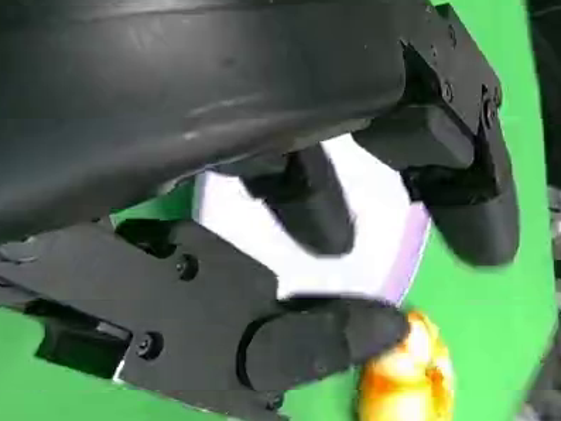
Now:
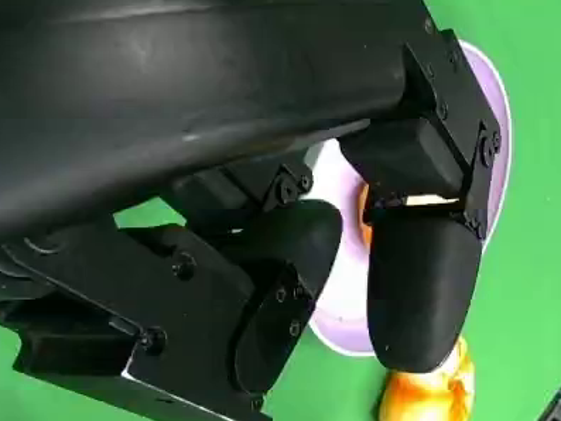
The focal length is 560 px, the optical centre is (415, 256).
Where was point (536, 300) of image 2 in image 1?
[498, 275]
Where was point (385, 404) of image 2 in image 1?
[363, 404]
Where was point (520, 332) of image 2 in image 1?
[489, 310]
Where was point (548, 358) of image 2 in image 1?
[523, 333]
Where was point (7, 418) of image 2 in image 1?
out of view
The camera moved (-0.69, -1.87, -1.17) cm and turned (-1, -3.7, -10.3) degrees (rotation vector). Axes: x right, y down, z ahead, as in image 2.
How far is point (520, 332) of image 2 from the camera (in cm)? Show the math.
Match in image 1: (489, 310)
Lens distortion: small
Without the rotation = (489, 310) rotated by (1, 3.7, 10.3) degrees = (516, 316)
Parallax in y = 316 - 332 = -16 px
Pixels from centre = 316 - 256 = 60 px
Depth = (focal length * move down - pixels from centre * move ahead) / parallax = (560 * (-1.87) - 60 * (-1.17)) / (-16) = (-1047.2 - (-70.2)) / (-16) = -977 / (-16) = 61.1 cm
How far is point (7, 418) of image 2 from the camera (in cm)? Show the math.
Match in image 1: out of view, so can't triangulate
Depth ≈ 21.4 cm
